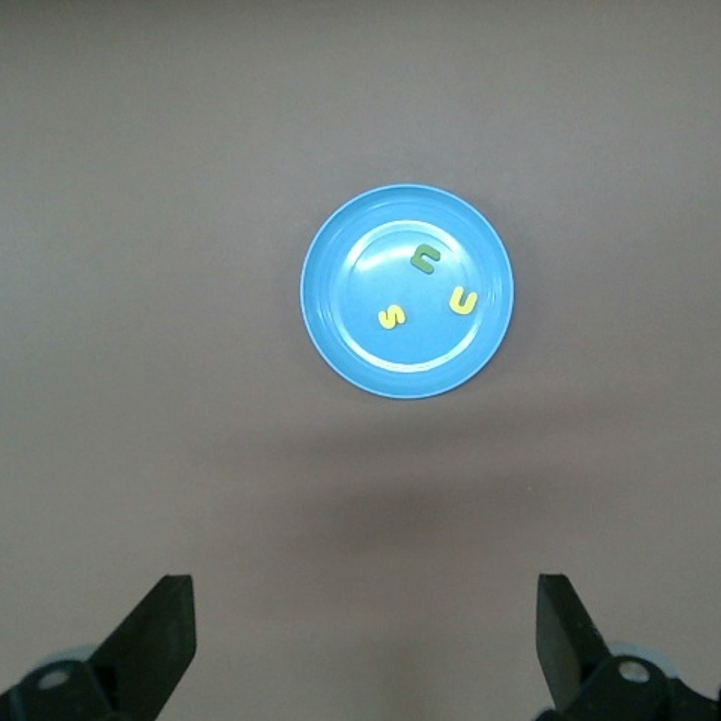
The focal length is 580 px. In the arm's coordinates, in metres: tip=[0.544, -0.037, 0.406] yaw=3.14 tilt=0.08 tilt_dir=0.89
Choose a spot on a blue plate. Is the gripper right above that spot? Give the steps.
Blue plate: at (407, 277)
Going straight down, the gripper lands at: (415, 368)
Gap right in the image ~ -0.005 m
Gap up in the image ~ 0.087 m
Image right, in the arm's axes = (cos(yaw), sin(yaw)) = (cos(3.14), sin(3.14)) = (-1.000, 0.002)
Image up, in the arm's axes = (-sin(yaw), cos(yaw)) = (-0.002, -1.000)
Move = gap right * image right + gap up * image up = -0.005 * (-1.000, 0.002) + 0.087 * (-0.002, -1.000) = (0.005, -0.087) m
Target = tip + move = (0.544, -0.037) + (0.005, -0.087) = (0.549, -0.124) m
Distance to move = sqrt(0.005**2 + (-0.087)**2) = 0.087 m
Lined up (within 0.02 m)? 0.087 >= 0.02, so no
